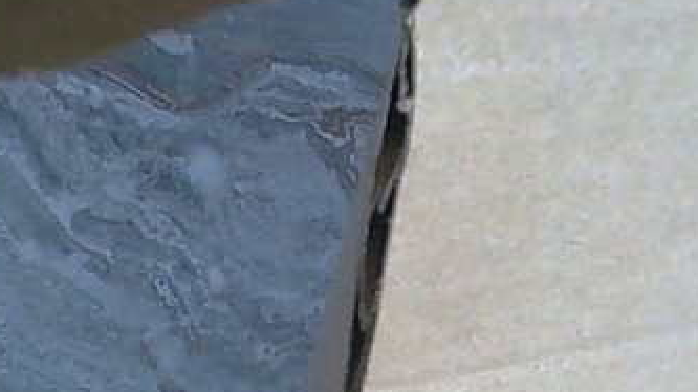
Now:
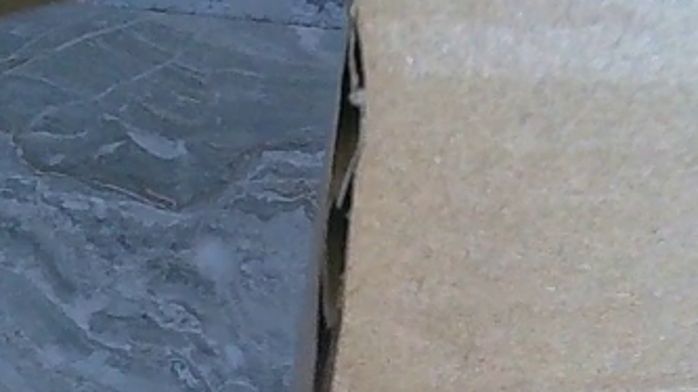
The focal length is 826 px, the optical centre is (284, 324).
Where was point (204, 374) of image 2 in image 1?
[183, 293]
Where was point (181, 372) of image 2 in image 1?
[160, 287]
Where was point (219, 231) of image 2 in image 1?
[216, 142]
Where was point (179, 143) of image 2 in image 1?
[186, 38]
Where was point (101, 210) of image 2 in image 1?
[97, 99]
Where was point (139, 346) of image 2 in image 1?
[120, 254]
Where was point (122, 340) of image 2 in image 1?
[104, 245]
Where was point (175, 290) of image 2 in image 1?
[163, 199]
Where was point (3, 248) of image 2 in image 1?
out of view
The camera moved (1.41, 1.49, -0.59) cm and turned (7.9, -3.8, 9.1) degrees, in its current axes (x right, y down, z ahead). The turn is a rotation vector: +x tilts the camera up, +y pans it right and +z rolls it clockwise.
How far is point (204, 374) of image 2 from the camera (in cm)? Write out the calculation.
Match in image 1: (183, 293)
Lens distortion: small
Corrected for the turn = (183, 293) rotated by (-7.9, 3.8, -9.1) degrees = (243, 419)
Parallax in y = 419 − 374 = 45 px
Pixels from centre = 419 − 324 = 95 px
Depth = (focal length × move down − pixels from centre × move ahead) ÷ parallax = (826 × 1.49 − 95 × (-0.59)) ÷ 45 = (1230.74 − (-56.05)) ÷ 45 = 1286.79 ÷ 45 = 28.6 cm
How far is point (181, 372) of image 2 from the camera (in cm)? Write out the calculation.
Match in image 1: (160, 287)
Lens distortion: small
Corrected for the turn = (160, 287) rotated by (-7.9, 3.8, -9.1) degrees = (220, 416)
Parallax in y = 416 − 372 = 44 px
Pixels from centre = 416 − 324 = 92 px
Depth = (focal length × move down − pixels from centre × move ahead) ÷ parallax = (826 × 1.49 − 92 × (-0.59)) ÷ 44 = (1230.74 − (-54.28)) ÷ 44 = 1285.02 ÷ 44 = 29.2 cm
